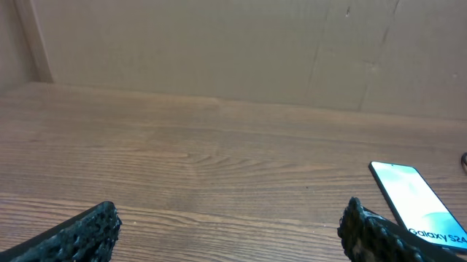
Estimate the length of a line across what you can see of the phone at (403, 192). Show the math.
Actual span ≈ 15.5 cm
Edges: (380, 162), (448, 248)
Span in the image = √((448 − 380)² + (248 − 162)²) = 110 px
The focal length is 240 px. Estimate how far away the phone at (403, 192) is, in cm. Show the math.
Depth = focal length × actual span / span in the image = 240 × 15.5 / 110 = 33.8 cm
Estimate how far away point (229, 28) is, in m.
0.551
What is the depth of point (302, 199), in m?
0.336
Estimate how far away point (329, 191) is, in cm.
35.4
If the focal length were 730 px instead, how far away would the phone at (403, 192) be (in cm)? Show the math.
Depth = focal length × actual span / span in the image = 730 × 15.5 / 110 = 102.9 cm
